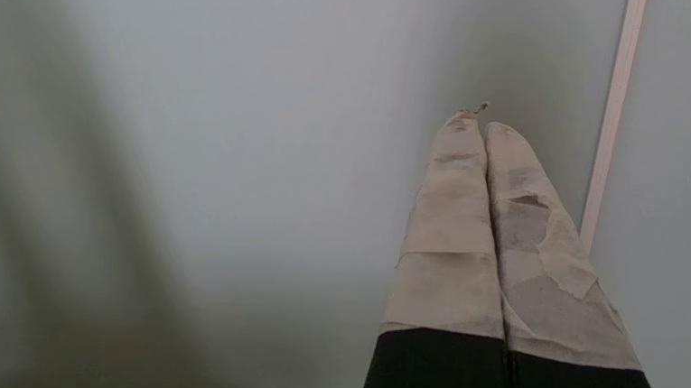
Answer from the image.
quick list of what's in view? taped gripper fingers, pale surface, pinkish strip, shadows
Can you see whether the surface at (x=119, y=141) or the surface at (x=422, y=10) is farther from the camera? The surface at (x=119, y=141).
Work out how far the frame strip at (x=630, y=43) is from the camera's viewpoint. About 42.1 centimetres.
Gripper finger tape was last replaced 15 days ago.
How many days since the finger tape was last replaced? The finger tape was last replaced 15 days ago.
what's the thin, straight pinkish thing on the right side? A narrow strip, maybe trim
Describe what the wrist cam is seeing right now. Two gripper fingers wrapped in worn beige tape sit close together in front of a plain pale surface, with a thin pinkish strip to the right and blurry dark shadows on the left.
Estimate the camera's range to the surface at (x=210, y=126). About 54.3 centimetres.
